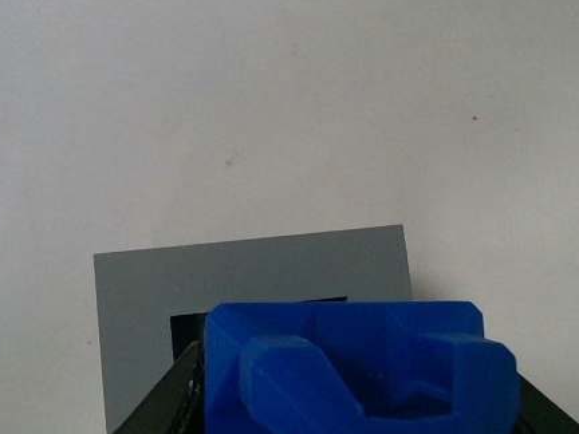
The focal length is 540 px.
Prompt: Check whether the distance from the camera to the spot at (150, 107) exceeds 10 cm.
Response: Yes.

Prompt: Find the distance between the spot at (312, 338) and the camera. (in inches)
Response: Around 3 in.

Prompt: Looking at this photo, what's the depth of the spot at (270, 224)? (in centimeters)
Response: Around 24 cm.

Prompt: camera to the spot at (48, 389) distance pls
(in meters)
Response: Around 0.22 m.

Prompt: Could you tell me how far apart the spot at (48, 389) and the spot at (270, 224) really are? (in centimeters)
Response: Around 12 cm.

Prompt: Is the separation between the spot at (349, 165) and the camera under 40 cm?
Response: Yes.

